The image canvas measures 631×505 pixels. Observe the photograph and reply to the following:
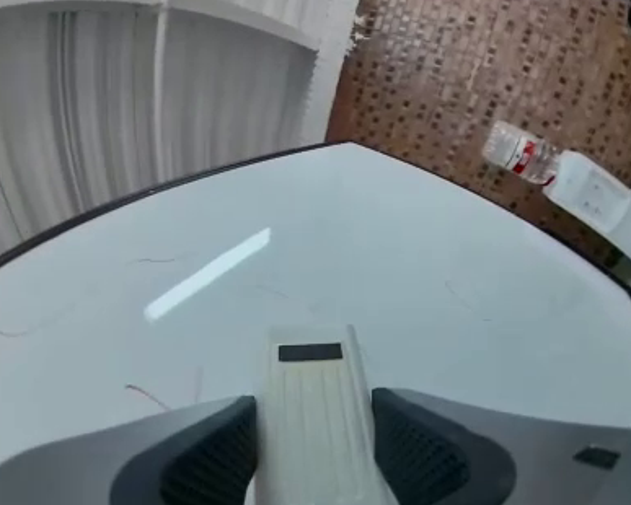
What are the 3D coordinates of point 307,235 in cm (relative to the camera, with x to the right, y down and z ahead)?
(-0.9, -1.9, 27.2)

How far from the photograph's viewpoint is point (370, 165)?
531 millimetres

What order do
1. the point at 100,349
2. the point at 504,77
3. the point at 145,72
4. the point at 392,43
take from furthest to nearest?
the point at 392,43
the point at 504,77
the point at 145,72
the point at 100,349

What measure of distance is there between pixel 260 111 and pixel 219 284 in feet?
7.24

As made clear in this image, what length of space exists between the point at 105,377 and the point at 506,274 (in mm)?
433

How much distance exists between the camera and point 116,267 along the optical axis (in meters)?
0.19

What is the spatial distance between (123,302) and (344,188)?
34.1 cm

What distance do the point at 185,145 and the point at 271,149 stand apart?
984 mm

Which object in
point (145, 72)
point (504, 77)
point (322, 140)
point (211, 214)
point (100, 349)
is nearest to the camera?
point (100, 349)

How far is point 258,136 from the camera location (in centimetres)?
211.2

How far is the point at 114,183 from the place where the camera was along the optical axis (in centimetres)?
123.2

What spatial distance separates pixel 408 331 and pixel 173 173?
1.87 meters

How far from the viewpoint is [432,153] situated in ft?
5.73

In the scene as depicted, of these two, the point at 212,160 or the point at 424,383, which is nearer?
the point at 424,383

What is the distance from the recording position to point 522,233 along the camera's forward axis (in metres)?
0.42

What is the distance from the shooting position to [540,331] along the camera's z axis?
21.2 centimetres

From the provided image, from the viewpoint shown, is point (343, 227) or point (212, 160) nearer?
point (343, 227)

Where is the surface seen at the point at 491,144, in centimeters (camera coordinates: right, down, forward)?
(105.0, -66.3, 123.8)

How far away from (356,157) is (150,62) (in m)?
1.41

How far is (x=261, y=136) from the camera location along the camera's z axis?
7.055ft

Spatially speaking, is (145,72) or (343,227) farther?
(145,72)

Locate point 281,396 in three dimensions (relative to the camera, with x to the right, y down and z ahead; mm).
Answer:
(-14, 61, 93)

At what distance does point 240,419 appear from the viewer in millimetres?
74
